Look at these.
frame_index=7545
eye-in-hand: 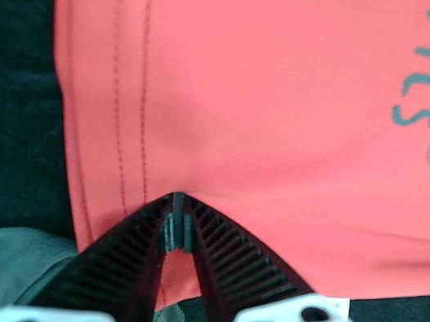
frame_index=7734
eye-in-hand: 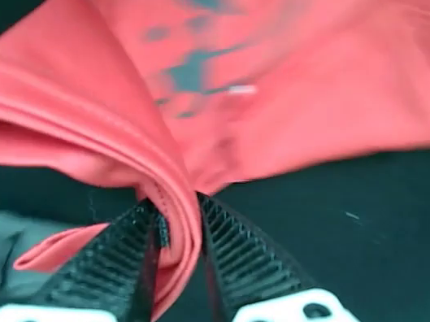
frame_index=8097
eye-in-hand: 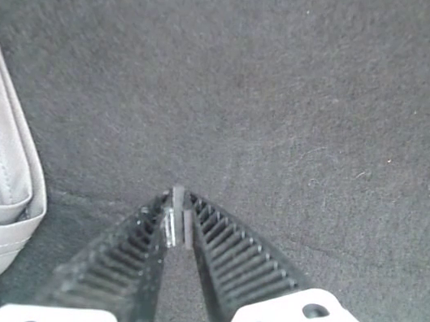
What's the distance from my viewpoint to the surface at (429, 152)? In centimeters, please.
20.7 cm
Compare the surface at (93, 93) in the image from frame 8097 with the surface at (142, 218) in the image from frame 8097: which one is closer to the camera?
The surface at (142, 218) in the image from frame 8097
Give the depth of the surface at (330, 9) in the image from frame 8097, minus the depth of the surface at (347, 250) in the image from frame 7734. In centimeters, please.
-6.3 cm
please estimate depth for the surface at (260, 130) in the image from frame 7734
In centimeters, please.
22.2 cm
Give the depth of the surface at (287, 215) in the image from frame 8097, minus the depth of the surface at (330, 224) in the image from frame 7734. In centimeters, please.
-4.3 cm
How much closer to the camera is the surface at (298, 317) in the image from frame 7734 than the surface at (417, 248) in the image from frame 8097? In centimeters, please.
13.7 cm
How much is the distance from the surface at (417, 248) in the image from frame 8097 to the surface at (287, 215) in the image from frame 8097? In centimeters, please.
7.8 cm
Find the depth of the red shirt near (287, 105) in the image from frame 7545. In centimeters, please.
12.2 cm
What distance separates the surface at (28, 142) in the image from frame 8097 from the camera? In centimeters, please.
20.1 cm
